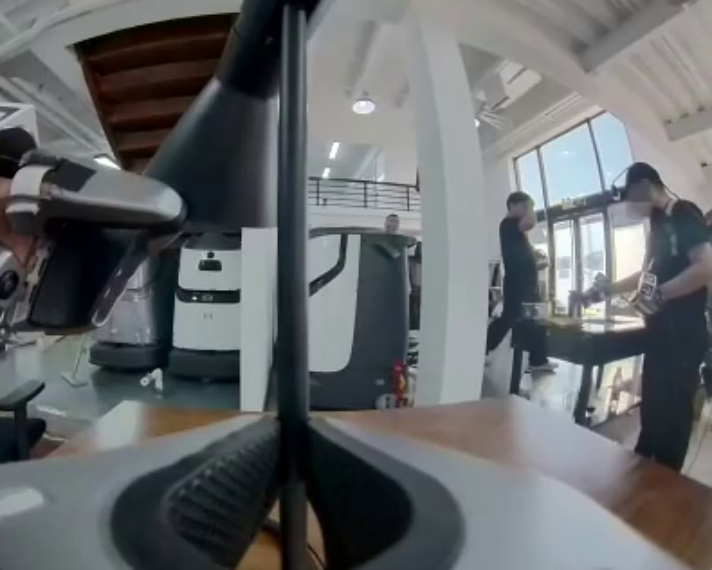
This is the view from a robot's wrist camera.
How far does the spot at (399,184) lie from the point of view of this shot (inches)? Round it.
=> 289 in, roughly.
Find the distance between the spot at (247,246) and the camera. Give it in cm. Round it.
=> Close to 120 cm.
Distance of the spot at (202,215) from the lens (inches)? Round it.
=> Close to 6 in.
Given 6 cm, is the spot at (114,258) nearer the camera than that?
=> no
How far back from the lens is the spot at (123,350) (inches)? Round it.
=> It's about 62 in away.
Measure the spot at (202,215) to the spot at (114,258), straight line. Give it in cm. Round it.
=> It's about 6 cm.
